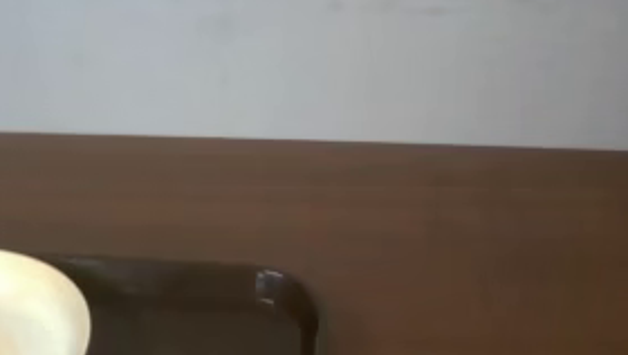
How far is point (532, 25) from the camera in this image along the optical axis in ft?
1.98

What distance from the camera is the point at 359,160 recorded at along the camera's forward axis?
1.997 ft

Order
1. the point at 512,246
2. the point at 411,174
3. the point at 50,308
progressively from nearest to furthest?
1. the point at 50,308
2. the point at 512,246
3. the point at 411,174

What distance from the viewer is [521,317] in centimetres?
41.9

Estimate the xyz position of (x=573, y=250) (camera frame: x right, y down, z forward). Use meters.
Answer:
(0.176, 0.050, 0.489)

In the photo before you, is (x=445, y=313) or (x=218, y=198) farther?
(x=218, y=198)

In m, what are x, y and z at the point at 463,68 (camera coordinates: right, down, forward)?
(0.126, -0.091, 0.620)

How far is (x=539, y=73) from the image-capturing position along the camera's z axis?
24.42 inches

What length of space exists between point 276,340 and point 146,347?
70 mm

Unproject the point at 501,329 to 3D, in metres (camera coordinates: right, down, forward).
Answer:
(0.107, 0.086, 0.409)

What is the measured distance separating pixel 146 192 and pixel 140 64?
0.14 m

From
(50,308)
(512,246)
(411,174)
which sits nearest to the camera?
(50,308)

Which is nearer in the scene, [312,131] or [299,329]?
[299,329]

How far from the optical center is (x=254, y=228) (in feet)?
1.64

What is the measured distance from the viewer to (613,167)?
24.17 inches

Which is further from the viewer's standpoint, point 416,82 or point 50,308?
point 416,82

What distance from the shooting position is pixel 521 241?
496mm

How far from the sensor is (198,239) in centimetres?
48.6

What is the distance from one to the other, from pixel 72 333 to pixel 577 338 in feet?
0.90

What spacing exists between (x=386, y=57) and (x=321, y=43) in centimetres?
5.6

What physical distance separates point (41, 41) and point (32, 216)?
183mm

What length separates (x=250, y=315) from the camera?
413mm

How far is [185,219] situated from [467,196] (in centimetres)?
21.3
